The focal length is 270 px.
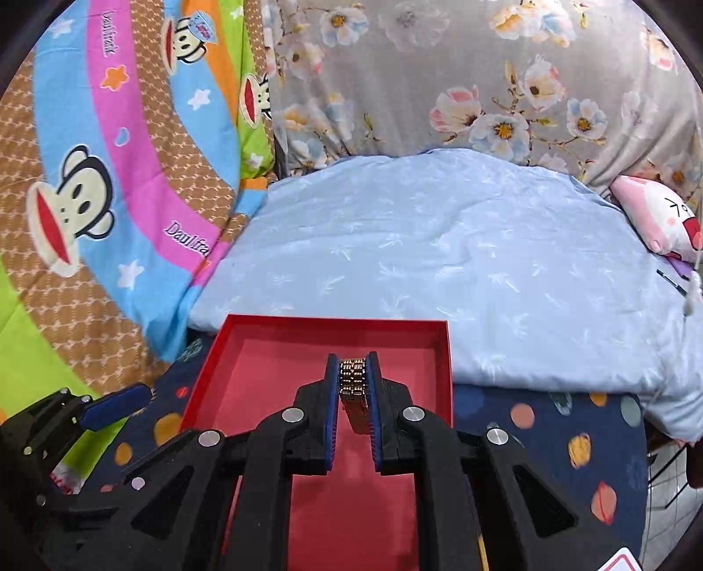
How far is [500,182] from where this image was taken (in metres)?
0.678

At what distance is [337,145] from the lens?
92.3 centimetres

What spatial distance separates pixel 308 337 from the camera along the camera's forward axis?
29.5cm

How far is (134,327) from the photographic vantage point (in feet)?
1.090

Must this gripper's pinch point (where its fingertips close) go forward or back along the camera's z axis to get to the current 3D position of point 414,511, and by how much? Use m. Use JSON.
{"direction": "forward", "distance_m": 0.043}

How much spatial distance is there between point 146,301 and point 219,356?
203 mm

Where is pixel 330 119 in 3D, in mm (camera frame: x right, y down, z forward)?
(-85, -643, 841)

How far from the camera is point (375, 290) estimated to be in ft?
1.221

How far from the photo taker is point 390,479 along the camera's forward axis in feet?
0.644

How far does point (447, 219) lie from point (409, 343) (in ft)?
1.139

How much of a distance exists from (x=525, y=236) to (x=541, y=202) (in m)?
0.261

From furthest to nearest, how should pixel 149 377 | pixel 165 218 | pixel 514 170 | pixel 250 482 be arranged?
pixel 514 170 > pixel 165 218 > pixel 149 377 > pixel 250 482

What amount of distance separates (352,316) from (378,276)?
88 mm

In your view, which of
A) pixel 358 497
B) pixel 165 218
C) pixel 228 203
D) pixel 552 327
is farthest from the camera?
pixel 228 203

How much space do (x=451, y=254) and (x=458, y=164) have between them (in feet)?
1.730

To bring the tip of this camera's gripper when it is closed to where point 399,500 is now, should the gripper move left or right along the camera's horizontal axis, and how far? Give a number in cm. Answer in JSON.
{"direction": "right", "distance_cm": 3.8}

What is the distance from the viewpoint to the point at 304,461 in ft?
0.208

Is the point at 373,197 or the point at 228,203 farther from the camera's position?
the point at 373,197

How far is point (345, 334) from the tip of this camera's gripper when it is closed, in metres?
0.151

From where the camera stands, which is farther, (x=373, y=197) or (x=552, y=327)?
(x=373, y=197)

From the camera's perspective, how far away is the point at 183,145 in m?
0.474

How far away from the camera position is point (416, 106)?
0.727 metres

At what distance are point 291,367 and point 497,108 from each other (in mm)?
930

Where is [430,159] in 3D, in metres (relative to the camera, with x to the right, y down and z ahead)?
(0.263, -0.463, 0.819)

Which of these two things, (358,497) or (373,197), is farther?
(373,197)

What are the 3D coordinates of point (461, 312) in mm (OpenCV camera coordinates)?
(134, 22, 319)

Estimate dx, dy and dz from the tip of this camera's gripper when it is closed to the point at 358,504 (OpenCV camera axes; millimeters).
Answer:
(3, 143, 55)
